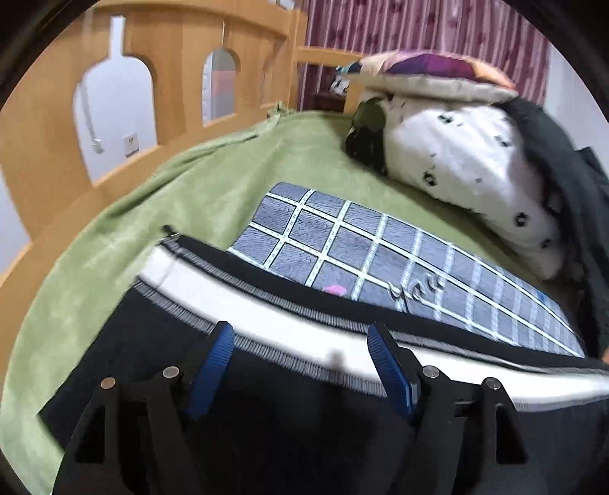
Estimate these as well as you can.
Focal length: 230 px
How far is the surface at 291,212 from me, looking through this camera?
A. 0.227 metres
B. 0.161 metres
A.

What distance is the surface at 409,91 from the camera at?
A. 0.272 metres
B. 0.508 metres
A.

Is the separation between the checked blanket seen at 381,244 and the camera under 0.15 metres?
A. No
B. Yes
A.

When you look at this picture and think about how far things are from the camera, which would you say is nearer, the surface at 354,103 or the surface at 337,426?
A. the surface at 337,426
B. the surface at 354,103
A.

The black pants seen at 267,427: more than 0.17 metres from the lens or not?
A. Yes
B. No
B.

